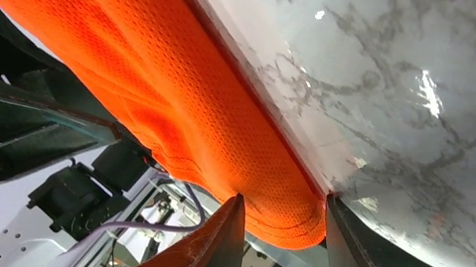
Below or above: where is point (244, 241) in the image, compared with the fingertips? In the image, point (244, 241) is below the fingertips.
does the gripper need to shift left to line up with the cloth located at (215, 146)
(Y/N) Y.
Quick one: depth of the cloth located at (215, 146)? The cloth located at (215, 146) sits 0.121 meters from the camera.
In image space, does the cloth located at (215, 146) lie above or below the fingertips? In the camera image, the cloth located at (215, 146) is above the fingertips.
